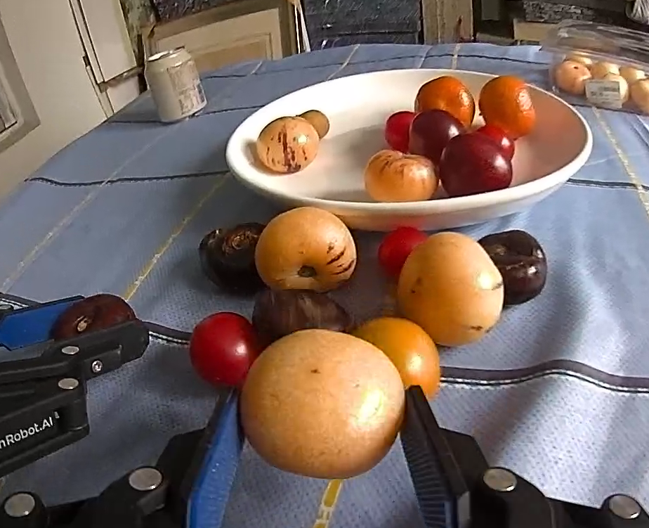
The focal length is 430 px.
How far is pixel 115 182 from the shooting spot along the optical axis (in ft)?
1.29

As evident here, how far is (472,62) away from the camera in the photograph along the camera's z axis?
1.621 feet

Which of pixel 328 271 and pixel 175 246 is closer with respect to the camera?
pixel 328 271

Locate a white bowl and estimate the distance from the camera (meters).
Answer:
[351, 152], 0.319 meters

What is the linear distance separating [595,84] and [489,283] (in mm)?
342

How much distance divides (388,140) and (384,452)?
23.8cm

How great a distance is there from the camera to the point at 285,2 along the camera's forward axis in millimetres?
1208

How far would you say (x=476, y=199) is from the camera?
0.624 feet

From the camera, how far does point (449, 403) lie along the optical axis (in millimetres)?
157

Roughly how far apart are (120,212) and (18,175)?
115.4cm

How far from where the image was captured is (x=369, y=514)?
129 millimetres

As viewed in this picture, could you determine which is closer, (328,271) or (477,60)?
(328,271)

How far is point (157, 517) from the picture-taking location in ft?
0.21

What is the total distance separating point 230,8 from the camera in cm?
129.6

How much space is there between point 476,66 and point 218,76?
0.41 metres

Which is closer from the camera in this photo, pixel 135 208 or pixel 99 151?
pixel 135 208

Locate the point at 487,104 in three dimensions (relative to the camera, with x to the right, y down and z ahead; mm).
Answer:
(119, -119, 287)

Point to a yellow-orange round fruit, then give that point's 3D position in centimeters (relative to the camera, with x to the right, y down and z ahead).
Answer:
(322, 403), at (0.0, 3.3, 10.1)

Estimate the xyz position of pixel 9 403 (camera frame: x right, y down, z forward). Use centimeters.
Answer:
(-9.3, 3.9, 9.7)
